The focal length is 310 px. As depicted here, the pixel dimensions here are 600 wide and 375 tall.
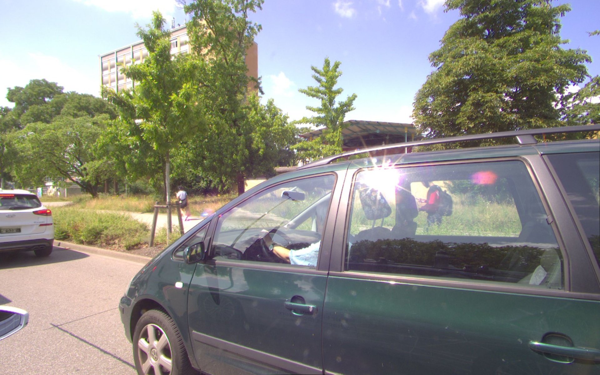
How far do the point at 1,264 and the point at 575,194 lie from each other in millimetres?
9515

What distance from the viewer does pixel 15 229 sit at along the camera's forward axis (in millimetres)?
6742

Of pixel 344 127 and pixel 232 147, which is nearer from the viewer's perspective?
pixel 344 127

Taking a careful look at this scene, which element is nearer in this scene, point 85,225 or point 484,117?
point 85,225

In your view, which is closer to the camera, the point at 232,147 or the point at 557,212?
the point at 557,212

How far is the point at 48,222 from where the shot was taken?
7.30 m

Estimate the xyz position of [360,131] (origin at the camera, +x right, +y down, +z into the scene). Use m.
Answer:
(9.57, -9.53, 49.01)

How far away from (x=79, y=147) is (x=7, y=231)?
85.0ft

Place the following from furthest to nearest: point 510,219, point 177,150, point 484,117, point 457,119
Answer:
point 457,119 → point 484,117 → point 177,150 → point 510,219

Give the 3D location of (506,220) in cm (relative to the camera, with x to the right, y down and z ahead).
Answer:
(91, 12, 135)

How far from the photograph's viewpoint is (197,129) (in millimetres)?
8488

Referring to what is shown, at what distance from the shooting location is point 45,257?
24.9ft

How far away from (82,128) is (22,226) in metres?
24.9

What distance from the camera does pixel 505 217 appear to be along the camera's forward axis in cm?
140

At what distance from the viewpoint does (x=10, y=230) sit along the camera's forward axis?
6732 millimetres

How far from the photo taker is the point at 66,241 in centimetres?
937

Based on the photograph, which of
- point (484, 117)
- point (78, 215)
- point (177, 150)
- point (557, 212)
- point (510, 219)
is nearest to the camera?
point (557, 212)

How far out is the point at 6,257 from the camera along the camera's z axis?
7380mm

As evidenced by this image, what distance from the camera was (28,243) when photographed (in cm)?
688

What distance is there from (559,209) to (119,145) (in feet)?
68.0

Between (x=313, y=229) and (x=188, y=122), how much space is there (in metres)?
5.81

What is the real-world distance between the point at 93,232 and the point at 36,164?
73.0 ft

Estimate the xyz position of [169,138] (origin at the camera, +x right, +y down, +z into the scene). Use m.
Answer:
(-3.28, -1.31, 7.68)
